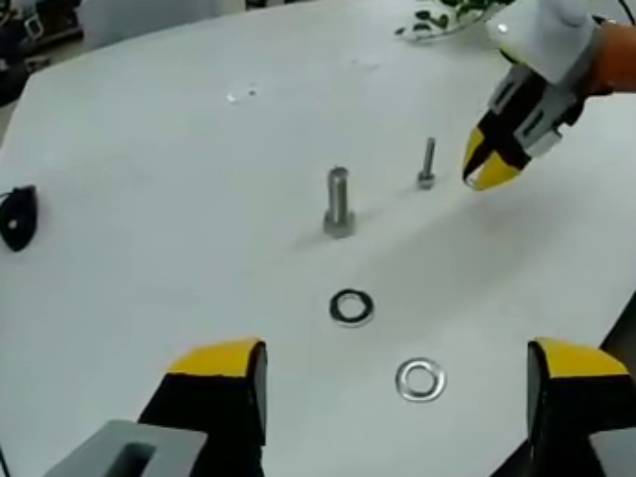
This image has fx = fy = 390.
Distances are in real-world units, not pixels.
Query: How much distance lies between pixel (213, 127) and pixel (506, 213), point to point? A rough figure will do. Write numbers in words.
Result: forty centimetres
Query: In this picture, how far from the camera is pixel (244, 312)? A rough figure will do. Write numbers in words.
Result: thirty-one centimetres
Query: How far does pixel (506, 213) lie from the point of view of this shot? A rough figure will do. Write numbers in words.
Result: thirty-eight centimetres
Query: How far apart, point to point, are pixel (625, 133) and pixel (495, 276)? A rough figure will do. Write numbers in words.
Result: forty-five centimetres
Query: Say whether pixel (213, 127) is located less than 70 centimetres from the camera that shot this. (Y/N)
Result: Y
